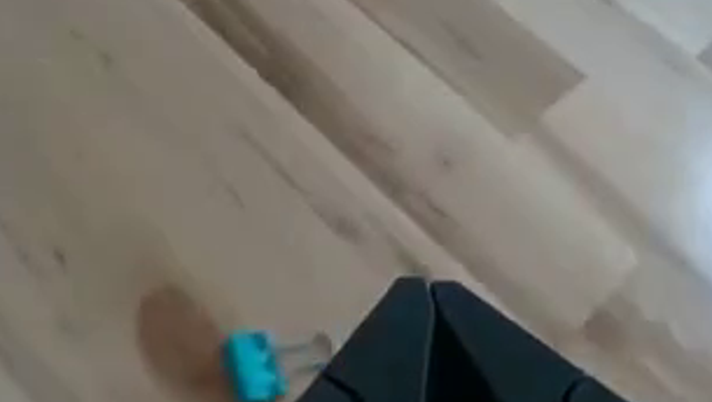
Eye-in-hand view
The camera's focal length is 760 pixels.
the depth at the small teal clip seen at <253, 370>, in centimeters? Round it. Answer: About 16 centimeters.
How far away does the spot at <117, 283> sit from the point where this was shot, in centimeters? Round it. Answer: The camera is 17 centimeters from the spot at <117, 283>.
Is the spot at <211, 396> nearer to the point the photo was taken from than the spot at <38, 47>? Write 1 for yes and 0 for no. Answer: 1
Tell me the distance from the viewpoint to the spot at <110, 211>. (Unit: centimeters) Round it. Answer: The camera is 18 centimeters from the spot at <110, 211>.
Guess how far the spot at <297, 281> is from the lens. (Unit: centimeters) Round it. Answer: It's roughly 18 centimeters from the lens.
